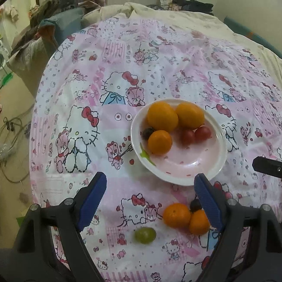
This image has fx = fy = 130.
From where the picture was taken, the dark grape located at (x=194, y=205) is about 19.4 centimeters away.
Measured from the camera, the plate located at (x=218, y=160) is 22.5 centimeters away.
Looking through the camera, the spot at pixel (x=250, y=158) is about 24.3 centimeters away.
